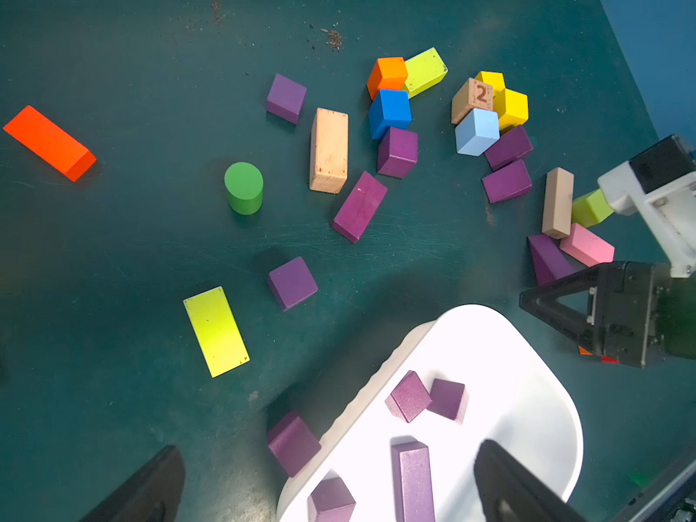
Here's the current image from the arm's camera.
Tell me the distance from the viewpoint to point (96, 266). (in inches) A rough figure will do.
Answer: 8 inches.
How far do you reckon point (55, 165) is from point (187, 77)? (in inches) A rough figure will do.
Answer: 5 inches.
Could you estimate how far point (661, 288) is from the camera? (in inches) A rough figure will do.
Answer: 8 inches.
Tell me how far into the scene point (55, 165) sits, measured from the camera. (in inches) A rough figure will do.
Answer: 8 inches.
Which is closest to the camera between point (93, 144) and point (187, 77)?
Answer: Point (93, 144).
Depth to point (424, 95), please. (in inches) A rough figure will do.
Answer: 13 inches.
